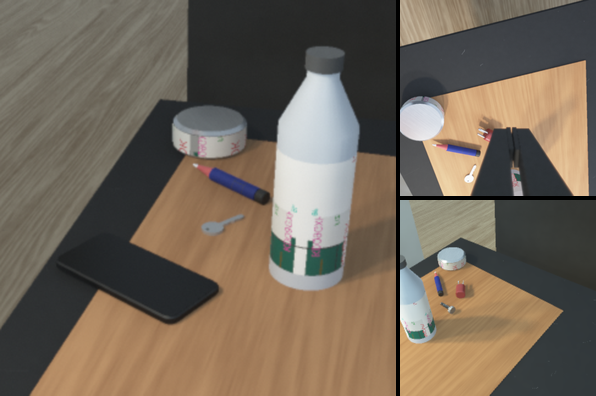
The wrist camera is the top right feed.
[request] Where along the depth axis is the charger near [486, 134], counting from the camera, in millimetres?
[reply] 451 millimetres
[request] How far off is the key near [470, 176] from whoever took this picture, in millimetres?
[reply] 498 millimetres
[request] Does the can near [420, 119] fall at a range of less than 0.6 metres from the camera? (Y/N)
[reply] Y
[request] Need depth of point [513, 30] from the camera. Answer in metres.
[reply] 0.406 metres
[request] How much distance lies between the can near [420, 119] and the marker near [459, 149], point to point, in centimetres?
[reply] 11.6 centimetres
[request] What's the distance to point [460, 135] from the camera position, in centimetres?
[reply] 45.9 centimetres
